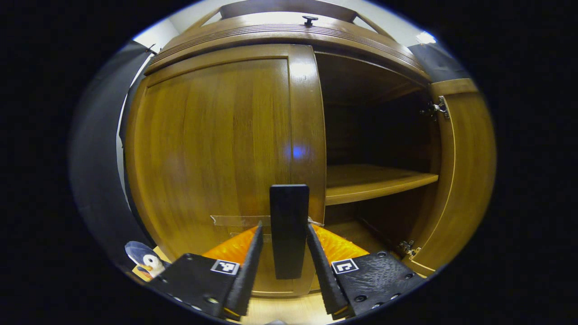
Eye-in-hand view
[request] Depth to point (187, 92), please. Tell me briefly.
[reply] The camera's distance to point (187, 92) comes out to 11.3 cm.
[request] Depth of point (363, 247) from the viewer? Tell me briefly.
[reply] Looking through the camera, point (363, 247) is about 32.2 cm away.
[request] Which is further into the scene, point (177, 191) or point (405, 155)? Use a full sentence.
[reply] Looking at point (177, 191) and point (405, 155), the one further back is point (405, 155).
